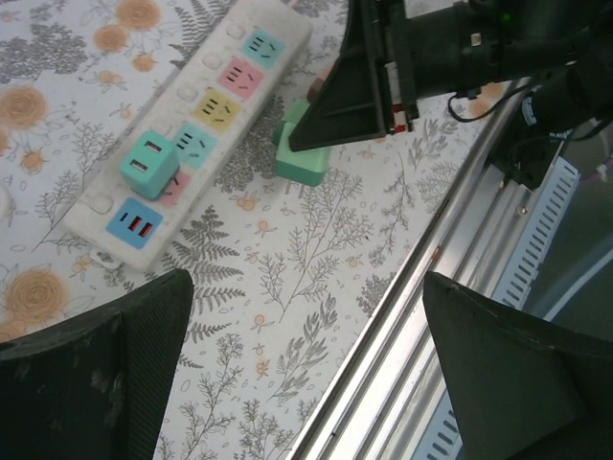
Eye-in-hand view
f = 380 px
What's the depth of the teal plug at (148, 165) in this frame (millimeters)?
276 millimeters, roughly.
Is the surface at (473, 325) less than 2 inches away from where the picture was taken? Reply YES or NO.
NO.
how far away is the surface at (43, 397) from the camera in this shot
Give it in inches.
Somewhere near 2.6 inches.
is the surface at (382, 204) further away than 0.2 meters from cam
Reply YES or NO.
YES.
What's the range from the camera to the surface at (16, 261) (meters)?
Depth: 0.312 meters.
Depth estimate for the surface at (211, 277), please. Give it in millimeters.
Looks like 344 millimeters.
